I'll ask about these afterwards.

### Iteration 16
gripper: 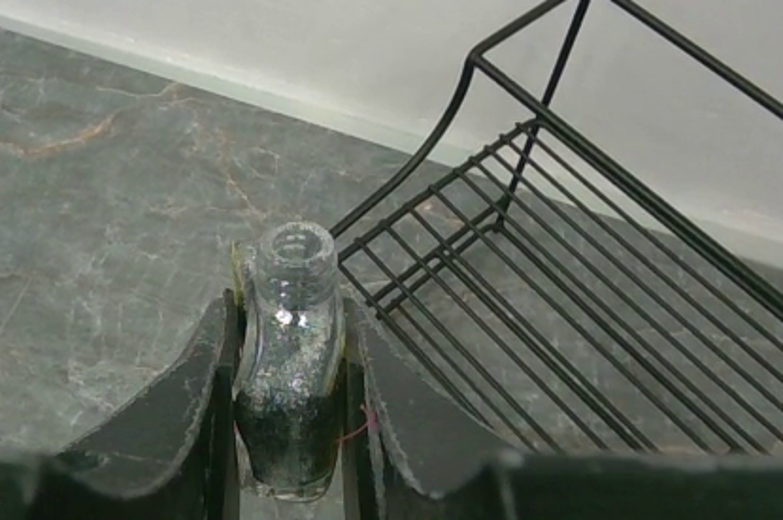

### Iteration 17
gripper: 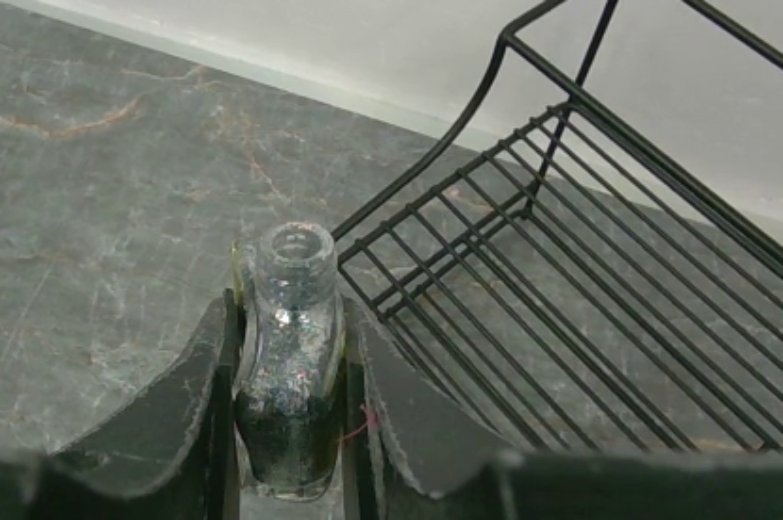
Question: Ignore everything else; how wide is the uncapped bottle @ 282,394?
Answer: 1.6 centimetres.

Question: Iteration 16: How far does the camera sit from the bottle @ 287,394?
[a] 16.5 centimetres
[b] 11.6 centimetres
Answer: [b] 11.6 centimetres

